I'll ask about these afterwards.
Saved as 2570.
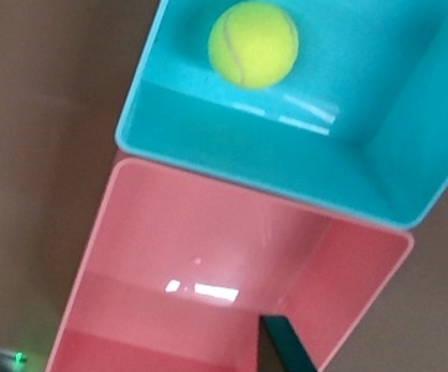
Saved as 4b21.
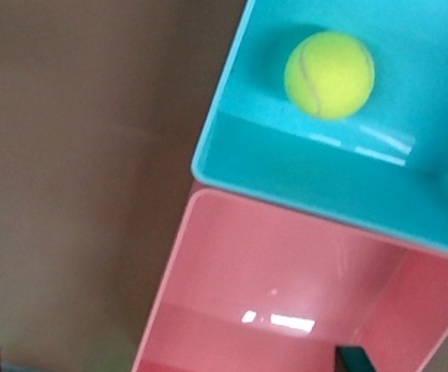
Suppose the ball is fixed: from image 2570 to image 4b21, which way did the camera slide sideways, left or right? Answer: Left.
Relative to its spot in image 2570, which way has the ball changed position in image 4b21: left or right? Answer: Right.
